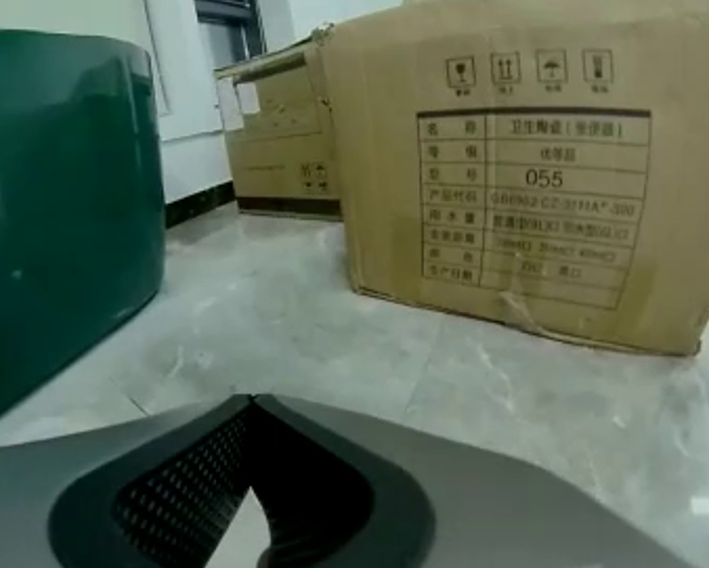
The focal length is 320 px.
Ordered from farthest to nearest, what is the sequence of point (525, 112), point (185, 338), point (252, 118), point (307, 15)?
point (307, 15) > point (252, 118) > point (185, 338) > point (525, 112)

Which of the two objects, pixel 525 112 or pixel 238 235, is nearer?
pixel 525 112

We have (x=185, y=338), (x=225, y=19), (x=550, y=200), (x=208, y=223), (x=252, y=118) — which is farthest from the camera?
(x=225, y=19)

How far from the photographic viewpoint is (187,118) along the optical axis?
1.001 m

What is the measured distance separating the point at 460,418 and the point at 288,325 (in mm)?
286

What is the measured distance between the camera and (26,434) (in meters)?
0.266

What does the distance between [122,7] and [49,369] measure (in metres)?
1.375

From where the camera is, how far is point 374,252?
52.3cm

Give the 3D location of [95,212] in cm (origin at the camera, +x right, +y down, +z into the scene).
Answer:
(-39.6, -10.6, 37.5)

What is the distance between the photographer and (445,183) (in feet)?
1.359

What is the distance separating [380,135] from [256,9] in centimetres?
183.5

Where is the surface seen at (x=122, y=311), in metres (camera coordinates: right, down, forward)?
(-0.422, 0.062, 0.486)

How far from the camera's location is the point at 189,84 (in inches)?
38.42

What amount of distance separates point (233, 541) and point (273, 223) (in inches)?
34.79

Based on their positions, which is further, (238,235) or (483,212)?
(238,235)

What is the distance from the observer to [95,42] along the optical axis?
280 millimetres

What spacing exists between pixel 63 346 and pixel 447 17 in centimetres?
71.1

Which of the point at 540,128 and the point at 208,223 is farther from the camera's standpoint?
the point at 208,223

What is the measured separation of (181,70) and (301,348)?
1.205 metres

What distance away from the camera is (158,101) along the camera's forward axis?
1.013 m

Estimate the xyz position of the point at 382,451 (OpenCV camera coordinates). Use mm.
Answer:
(9, 44, 83)

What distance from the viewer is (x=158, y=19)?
33.48 inches

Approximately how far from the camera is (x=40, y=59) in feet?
0.700
